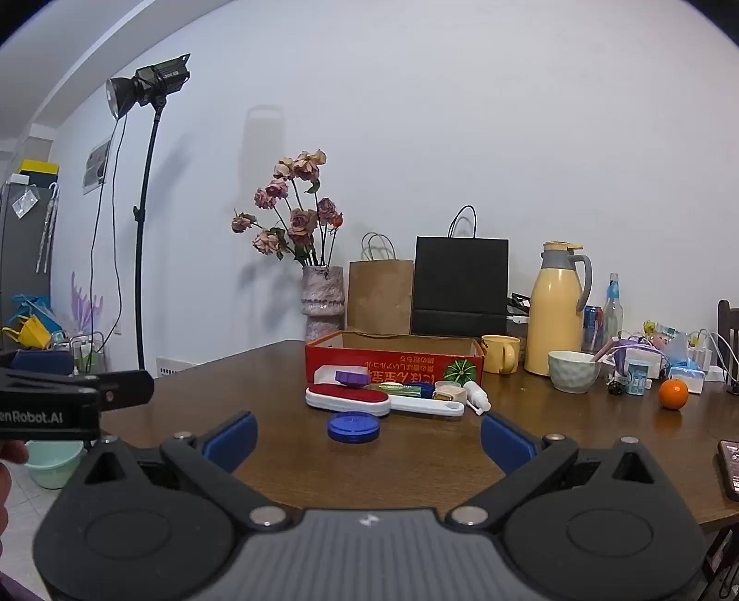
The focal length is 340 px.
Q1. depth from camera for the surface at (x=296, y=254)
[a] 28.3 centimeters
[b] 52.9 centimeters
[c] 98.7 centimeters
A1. [c]

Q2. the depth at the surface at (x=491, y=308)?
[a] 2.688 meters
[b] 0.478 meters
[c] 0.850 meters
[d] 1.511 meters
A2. [c]

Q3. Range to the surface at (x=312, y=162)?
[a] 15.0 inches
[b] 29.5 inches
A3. [b]

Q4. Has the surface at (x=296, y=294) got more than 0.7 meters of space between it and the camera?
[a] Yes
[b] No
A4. [a]

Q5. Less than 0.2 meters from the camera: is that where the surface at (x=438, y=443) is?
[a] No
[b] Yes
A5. [a]

